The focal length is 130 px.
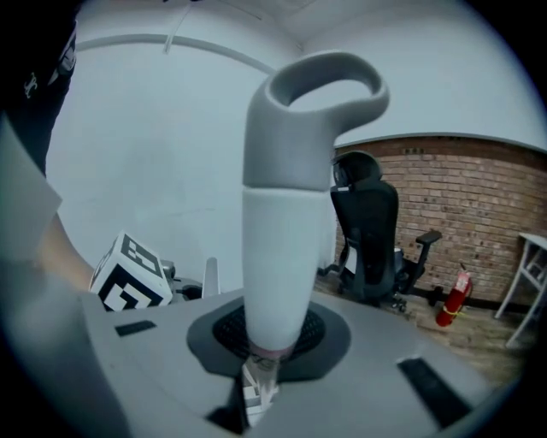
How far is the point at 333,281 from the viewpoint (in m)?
1.298

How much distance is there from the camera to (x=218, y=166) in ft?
2.240

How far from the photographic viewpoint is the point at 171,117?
0.462m

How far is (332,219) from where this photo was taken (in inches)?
52.35

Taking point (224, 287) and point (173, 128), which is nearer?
point (173, 128)

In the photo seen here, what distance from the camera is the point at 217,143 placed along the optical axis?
655 millimetres

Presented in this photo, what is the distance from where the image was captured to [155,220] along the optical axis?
505 mm

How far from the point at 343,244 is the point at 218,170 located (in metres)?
1.392

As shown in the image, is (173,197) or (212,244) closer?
(173,197)

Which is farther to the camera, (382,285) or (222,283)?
(222,283)

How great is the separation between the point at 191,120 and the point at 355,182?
922 mm

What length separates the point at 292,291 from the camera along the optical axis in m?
0.062

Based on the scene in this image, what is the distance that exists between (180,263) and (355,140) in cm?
157.1

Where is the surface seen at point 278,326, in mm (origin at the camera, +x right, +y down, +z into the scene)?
(2, 64, 64)

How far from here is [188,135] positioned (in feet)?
1.786

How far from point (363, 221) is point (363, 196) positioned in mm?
144

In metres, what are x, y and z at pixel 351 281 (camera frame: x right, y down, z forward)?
(0.489, 0.394, 0.710)

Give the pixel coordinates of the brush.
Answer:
[286, 215]
